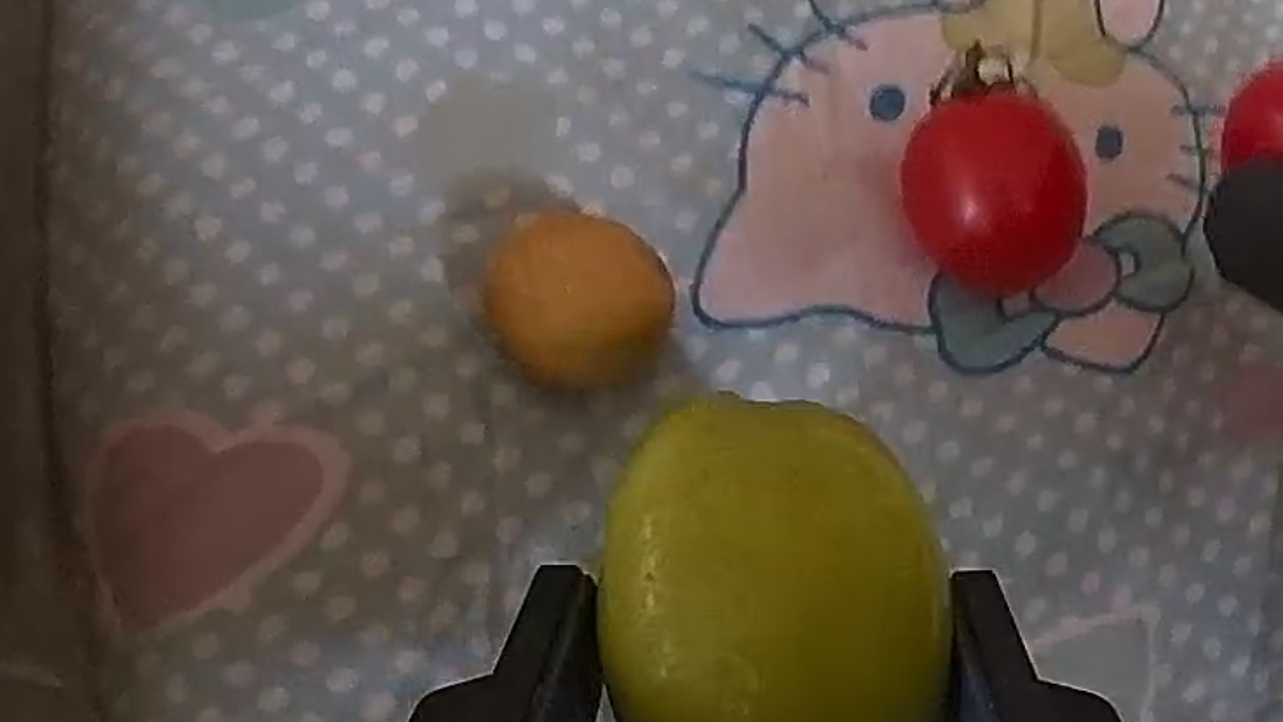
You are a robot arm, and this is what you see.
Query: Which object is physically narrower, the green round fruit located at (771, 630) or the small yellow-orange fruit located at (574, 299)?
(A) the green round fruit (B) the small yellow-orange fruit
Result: B
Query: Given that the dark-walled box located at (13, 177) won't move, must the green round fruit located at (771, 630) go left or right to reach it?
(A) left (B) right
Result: A
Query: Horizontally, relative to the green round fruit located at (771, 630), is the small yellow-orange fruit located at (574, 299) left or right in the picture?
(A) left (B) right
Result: A
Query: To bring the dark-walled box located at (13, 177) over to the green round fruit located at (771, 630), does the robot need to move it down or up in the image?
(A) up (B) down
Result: B
